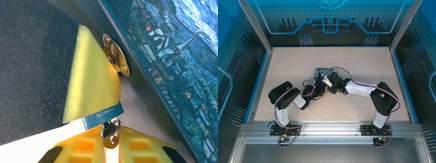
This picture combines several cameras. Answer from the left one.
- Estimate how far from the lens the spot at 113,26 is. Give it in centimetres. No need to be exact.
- roughly 7 cm
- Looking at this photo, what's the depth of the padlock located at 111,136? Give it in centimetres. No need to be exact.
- roughly 8 cm
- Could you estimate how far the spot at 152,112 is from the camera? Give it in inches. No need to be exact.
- roughly 3 in
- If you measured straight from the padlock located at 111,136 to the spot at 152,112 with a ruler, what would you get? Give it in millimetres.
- roughly 30 mm
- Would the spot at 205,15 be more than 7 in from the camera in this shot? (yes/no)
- no
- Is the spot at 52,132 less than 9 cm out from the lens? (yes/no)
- no
